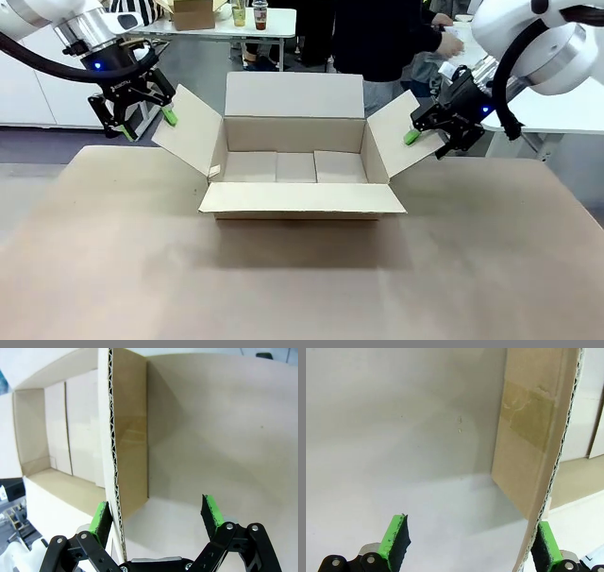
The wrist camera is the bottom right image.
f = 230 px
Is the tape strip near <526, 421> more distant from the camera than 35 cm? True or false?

false

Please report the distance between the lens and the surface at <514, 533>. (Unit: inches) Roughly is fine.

18 in

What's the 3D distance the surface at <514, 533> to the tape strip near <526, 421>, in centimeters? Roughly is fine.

31 cm

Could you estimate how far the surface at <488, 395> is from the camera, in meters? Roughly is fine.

0.28 m

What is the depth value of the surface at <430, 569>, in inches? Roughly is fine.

16 in

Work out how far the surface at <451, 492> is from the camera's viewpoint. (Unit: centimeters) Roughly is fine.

34 cm

